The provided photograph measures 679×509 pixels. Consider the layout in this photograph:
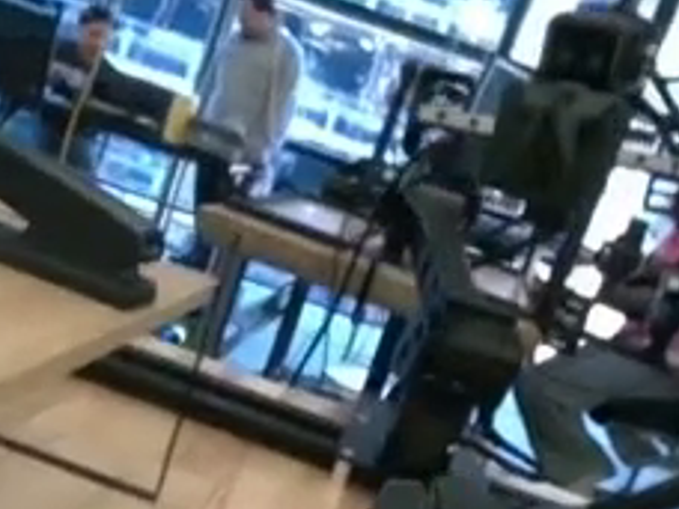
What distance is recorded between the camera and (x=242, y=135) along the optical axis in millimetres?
3924

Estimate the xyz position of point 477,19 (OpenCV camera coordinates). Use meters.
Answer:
(0.619, -1.039, 4.444)

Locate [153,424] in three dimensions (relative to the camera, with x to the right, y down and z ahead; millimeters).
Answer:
(-143, 131, 734)

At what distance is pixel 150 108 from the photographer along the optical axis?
4009mm

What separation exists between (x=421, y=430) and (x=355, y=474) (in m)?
0.063

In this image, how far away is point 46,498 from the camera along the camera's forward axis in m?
0.558

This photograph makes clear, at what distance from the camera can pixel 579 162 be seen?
0.543 meters

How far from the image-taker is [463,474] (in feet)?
2.584

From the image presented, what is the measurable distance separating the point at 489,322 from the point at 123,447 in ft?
0.955

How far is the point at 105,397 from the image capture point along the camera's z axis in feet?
2.483

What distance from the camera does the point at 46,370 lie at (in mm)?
349

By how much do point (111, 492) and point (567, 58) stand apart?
395 mm

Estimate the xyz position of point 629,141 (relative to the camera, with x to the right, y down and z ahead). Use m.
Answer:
(0.171, -0.065, 0.577)

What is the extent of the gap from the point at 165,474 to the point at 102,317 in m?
0.263

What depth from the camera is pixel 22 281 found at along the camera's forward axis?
1.423 ft

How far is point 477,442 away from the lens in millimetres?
806

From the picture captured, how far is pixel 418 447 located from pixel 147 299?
366 millimetres
